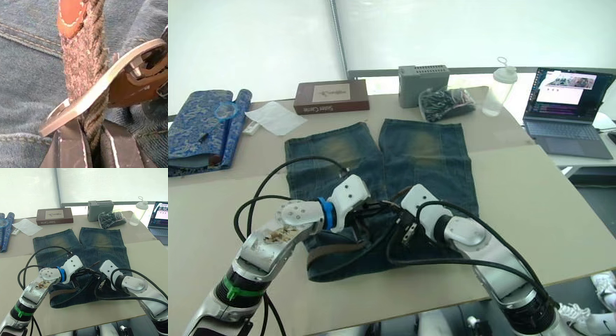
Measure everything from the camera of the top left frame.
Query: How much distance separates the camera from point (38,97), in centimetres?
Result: Roughly 17.3 cm from the viewpoint.
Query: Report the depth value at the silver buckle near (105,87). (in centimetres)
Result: Depth: 8.6 cm.
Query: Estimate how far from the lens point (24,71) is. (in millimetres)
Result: Looks like 187 mm.
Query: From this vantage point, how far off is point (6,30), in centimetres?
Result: Roughly 21.1 cm.
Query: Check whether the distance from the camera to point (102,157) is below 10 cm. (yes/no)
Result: Yes.
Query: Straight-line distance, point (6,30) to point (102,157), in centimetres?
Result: Just about 15.7 cm.
